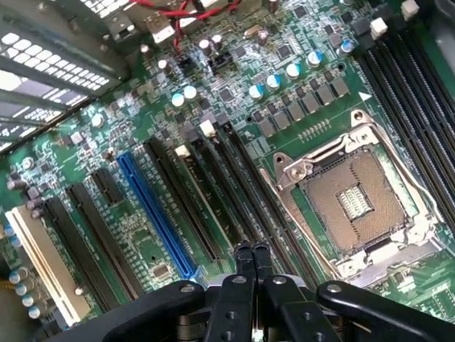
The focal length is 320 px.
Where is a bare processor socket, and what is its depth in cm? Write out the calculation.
Position in the image: (357, 199)
Opposite edges: (321, 145), (396, 261)
Size in pixels = √((396 − 321)² + (261 − 145)²) = 138 px
True size ≈ 8.5 cm
Depth = focal length × true size / size in pixels = 320 × 8.5 / 138 = 19.7 cm
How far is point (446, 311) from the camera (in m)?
0.202
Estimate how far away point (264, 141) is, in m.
0.206
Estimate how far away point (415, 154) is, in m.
0.194
